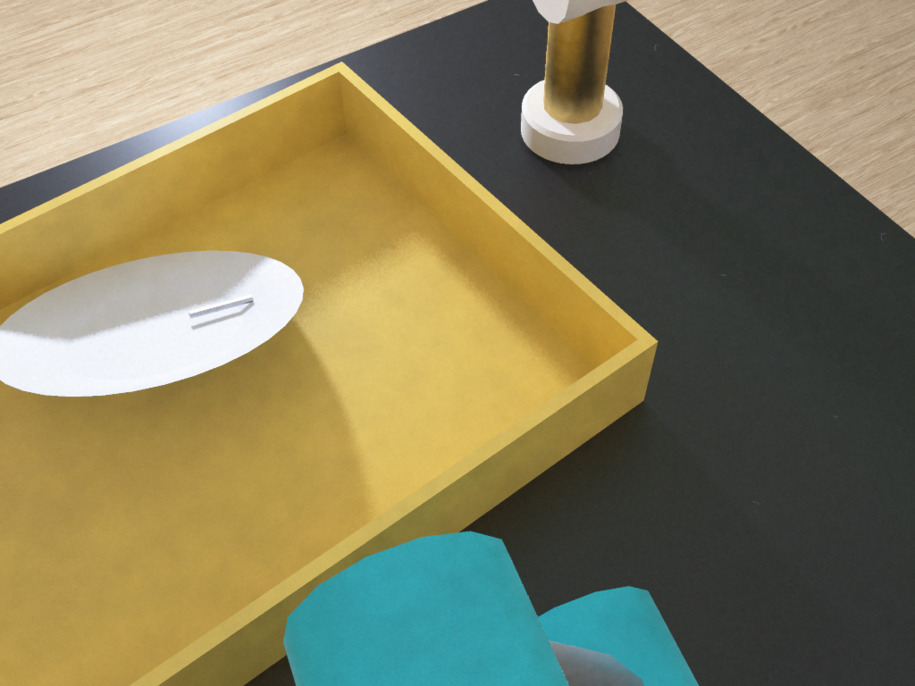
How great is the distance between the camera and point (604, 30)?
84.5cm

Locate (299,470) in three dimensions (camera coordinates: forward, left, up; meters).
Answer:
(0.741, 0.115, -0.093)

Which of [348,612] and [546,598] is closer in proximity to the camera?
[348,612]

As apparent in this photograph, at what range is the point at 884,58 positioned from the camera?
2128 mm

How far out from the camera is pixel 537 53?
1033 millimetres

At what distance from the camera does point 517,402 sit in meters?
0.775

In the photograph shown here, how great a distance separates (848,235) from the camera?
0.878m

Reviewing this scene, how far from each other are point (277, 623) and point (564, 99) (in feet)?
1.694

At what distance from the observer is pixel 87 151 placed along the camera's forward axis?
1.986m

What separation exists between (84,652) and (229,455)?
166 mm

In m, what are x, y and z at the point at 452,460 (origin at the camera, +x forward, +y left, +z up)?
(0.745, 0.004, -0.086)

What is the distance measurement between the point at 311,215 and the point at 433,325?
165 mm

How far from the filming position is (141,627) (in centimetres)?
67.1

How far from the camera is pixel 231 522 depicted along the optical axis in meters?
0.717

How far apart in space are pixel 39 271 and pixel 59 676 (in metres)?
0.340

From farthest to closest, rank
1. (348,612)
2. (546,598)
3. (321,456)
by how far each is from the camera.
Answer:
(321,456) → (546,598) → (348,612)

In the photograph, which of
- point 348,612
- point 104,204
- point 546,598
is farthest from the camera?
point 104,204

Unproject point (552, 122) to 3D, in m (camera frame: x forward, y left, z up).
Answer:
(0.917, -0.086, 0.199)

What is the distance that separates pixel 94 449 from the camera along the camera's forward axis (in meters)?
0.754

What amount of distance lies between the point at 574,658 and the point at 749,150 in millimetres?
639

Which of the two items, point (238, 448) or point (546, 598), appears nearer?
point (546, 598)

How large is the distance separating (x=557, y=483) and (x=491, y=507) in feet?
0.172

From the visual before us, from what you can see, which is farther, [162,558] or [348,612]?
[162,558]
